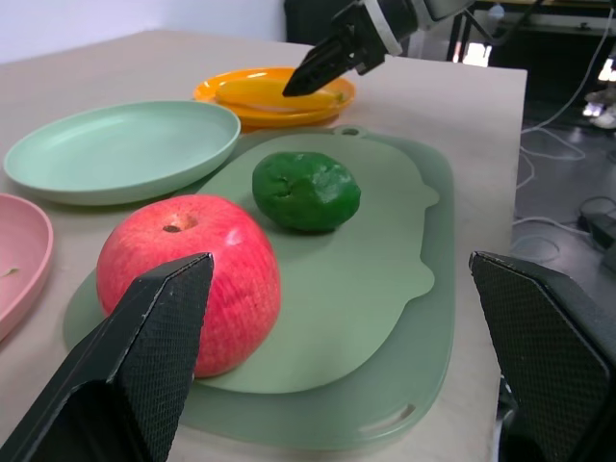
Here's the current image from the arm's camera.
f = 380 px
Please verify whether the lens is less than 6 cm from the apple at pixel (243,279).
no
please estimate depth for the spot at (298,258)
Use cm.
roughly 23.9 cm
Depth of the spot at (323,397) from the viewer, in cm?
roughly 16.7 cm
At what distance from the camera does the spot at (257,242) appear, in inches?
roughly 6.4 in
